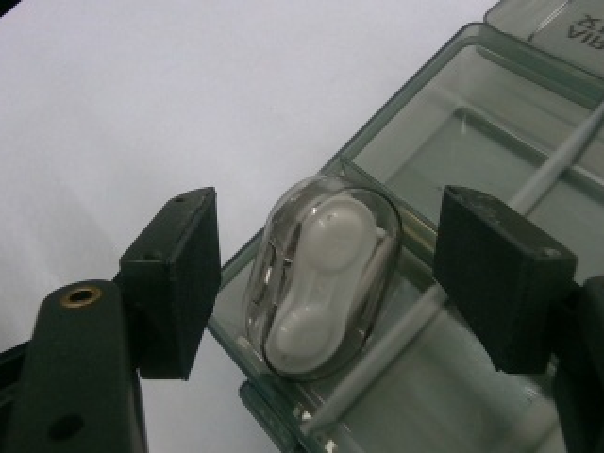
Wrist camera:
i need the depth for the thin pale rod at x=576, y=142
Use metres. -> 0.139 metres, roughly.
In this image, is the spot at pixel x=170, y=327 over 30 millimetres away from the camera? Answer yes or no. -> Yes.
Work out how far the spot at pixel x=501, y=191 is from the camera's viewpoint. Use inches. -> 6.0 inches from the camera.
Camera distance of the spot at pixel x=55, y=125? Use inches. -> That's 9.1 inches.
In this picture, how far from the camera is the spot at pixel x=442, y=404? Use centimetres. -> Estimated at 13.2 centimetres.
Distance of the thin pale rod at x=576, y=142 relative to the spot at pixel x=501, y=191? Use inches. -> It comes to 1.1 inches.
